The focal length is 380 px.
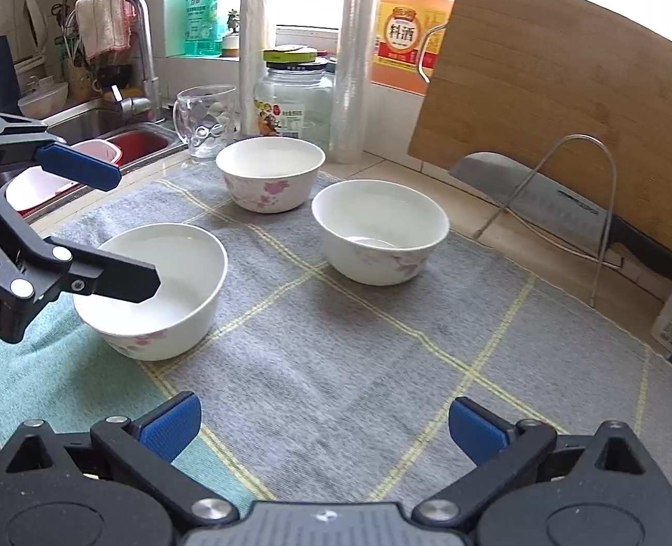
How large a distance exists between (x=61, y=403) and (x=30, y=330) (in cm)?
9.0

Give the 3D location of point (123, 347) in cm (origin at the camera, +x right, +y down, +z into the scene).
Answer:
(-12.8, 4.3, 20.7)

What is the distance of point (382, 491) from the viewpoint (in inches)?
7.34

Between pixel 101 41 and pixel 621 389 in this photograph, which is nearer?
pixel 621 389

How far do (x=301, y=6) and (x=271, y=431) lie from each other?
0.779 metres

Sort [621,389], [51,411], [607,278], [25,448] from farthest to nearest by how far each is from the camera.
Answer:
[607,278], [621,389], [51,411], [25,448]

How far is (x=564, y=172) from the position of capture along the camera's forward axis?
0.331 m

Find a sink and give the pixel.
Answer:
(96,124)

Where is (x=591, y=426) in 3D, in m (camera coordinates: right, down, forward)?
(0.187, 0.106, 0.221)

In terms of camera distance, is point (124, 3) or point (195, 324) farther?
point (124, 3)

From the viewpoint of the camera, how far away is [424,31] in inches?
16.55

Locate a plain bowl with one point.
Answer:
(381, 231)

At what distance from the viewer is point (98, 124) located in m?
0.870

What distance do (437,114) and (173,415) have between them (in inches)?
15.50

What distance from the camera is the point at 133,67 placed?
0.834 metres

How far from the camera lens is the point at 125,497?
0.154ft

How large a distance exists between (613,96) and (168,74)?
882 millimetres

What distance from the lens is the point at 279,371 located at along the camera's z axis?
245 millimetres

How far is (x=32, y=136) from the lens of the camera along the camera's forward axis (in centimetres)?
15.3

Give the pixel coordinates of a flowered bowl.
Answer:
(270, 174)
